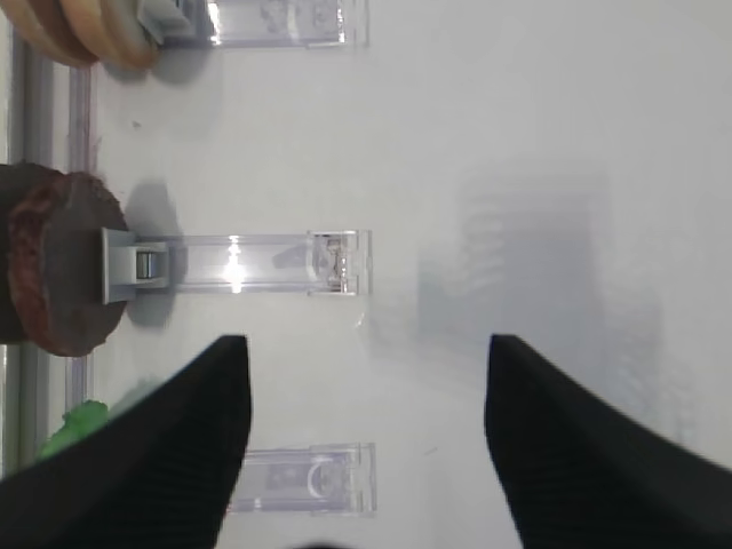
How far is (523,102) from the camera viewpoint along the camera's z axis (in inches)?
12.97

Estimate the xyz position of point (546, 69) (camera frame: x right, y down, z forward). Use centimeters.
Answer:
(10.4, -11.0, 33.0)

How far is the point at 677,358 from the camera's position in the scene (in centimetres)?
32.5

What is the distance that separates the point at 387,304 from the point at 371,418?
0.219 ft

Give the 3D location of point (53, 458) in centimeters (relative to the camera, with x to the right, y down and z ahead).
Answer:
(-4.1, 2.6, 7.3)

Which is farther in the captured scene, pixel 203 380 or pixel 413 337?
pixel 413 337

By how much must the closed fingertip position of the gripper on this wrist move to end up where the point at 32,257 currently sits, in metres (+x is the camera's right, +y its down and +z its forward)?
(-0.141, -0.025, 0.115)

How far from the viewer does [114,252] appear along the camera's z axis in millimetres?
289

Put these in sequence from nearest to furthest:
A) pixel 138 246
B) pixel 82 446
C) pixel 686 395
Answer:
1. pixel 82 446
2. pixel 138 246
3. pixel 686 395

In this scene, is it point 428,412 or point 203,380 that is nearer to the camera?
point 203,380

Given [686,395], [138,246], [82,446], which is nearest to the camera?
[82,446]

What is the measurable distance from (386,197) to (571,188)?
10.8 cm

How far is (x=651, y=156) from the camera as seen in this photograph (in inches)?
12.89

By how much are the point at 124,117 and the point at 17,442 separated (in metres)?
0.20

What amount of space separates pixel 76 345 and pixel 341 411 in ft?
0.48

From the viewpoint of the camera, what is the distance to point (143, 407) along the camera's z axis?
0.286 ft

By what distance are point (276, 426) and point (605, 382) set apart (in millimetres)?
193

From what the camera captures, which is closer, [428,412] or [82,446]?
[82,446]

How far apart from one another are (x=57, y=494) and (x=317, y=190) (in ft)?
0.91

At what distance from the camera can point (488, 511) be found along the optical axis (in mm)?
326

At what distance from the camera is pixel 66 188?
0.26 meters

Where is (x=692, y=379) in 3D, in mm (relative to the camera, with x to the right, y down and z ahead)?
(186, 71, 325)

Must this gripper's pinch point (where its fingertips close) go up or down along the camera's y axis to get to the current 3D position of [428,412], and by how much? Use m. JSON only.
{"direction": "down", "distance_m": 0.066}

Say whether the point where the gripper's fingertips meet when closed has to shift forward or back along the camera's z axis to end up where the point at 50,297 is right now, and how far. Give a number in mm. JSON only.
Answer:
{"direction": "forward", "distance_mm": 124}

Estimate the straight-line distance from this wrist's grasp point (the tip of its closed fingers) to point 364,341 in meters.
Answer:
0.21

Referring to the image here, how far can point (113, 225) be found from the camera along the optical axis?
30.0 centimetres

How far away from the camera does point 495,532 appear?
12.81 inches
